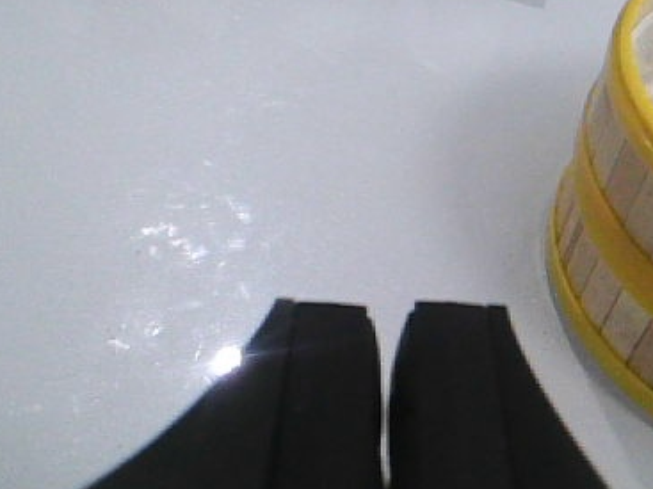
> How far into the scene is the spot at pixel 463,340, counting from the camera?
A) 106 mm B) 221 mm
A)
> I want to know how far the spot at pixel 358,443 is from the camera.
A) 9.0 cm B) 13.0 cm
A)
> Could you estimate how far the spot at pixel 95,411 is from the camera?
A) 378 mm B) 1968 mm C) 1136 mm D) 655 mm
A)
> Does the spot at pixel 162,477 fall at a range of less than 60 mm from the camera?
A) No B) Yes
A)
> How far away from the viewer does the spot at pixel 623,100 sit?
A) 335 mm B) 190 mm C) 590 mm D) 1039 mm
A)
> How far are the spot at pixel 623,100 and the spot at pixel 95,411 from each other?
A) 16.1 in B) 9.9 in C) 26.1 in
B)
